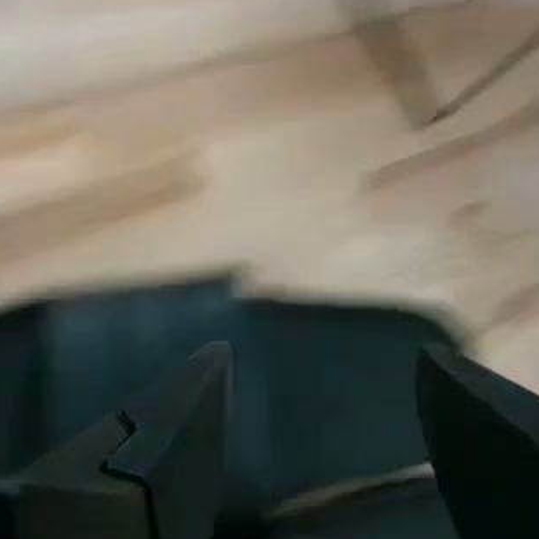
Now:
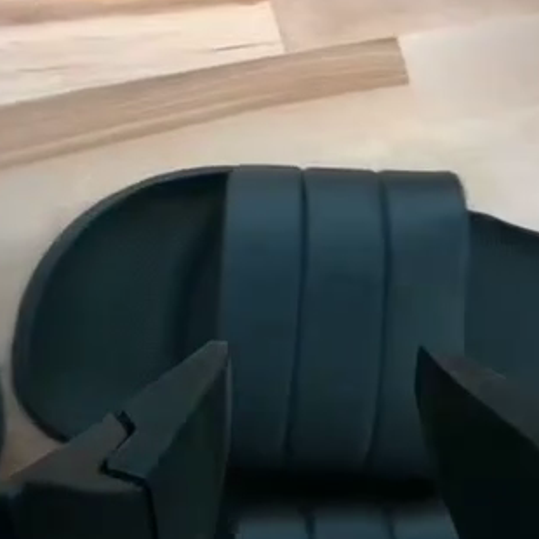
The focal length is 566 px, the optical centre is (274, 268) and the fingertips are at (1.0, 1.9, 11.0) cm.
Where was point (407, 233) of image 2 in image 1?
[196, 327]
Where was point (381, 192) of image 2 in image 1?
[165, 301]
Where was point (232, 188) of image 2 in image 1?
[53, 313]
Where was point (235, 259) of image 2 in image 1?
[66, 370]
